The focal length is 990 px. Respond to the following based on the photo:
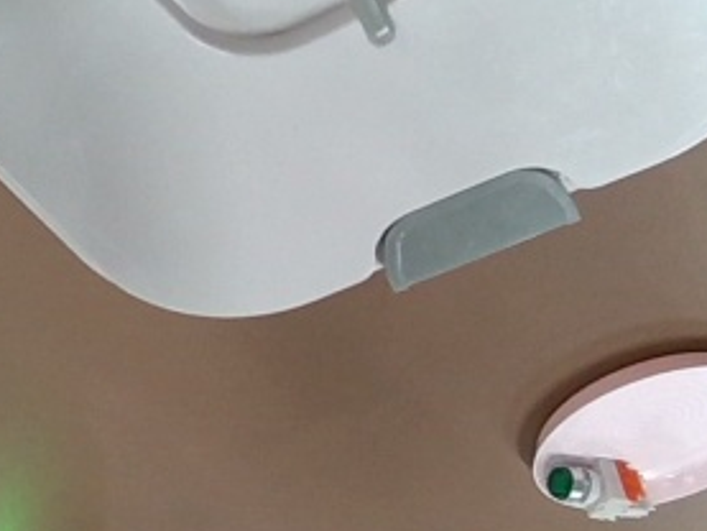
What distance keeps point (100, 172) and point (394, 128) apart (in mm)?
87

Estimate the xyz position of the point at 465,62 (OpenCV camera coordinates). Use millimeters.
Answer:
(30, -55, 281)

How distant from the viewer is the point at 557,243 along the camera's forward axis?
22.51 inches

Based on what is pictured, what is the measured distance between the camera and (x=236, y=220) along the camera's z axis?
0.309 m

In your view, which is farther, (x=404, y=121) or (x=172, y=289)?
(x=172, y=289)

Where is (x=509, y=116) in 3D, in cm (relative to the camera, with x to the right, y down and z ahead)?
(4.4, -4.3, 29.6)

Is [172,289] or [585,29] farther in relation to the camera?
[172,289]

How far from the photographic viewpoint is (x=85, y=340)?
1.853 feet

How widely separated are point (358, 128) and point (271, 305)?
7.7 cm

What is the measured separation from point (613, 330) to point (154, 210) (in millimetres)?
411

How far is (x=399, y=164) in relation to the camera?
303 millimetres

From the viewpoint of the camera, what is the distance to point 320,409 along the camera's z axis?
653 mm

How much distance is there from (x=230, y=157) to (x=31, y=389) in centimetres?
35.8

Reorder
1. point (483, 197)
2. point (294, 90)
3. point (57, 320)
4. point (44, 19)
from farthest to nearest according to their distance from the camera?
point (57, 320)
point (483, 197)
point (294, 90)
point (44, 19)

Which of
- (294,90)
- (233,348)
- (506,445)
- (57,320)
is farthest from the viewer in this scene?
(506,445)

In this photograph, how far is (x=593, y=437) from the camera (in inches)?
28.15

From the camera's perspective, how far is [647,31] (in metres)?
0.284

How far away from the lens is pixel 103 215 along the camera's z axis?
0.987 feet

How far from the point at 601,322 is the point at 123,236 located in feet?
1.303

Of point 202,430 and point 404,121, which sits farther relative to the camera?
point 202,430

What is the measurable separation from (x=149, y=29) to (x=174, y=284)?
0.096m

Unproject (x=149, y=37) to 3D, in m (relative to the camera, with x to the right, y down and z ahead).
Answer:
(-0.054, -0.060, 0.260)

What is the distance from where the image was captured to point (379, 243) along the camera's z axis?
1.082 feet
